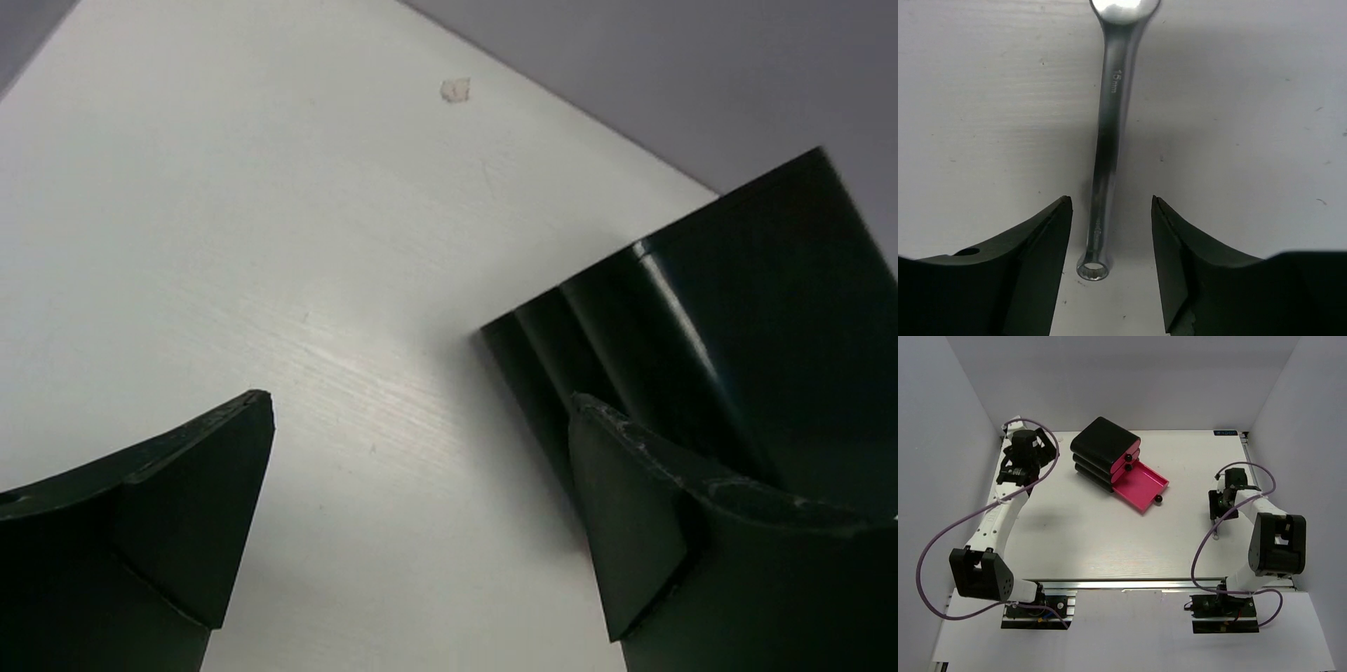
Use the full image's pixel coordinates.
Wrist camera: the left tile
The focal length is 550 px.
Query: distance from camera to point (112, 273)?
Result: 36.0 centimetres
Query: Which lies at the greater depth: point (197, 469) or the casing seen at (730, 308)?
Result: the casing seen at (730, 308)
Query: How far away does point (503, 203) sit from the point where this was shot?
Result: 45.8 centimetres
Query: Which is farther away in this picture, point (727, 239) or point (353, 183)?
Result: point (353, 183)
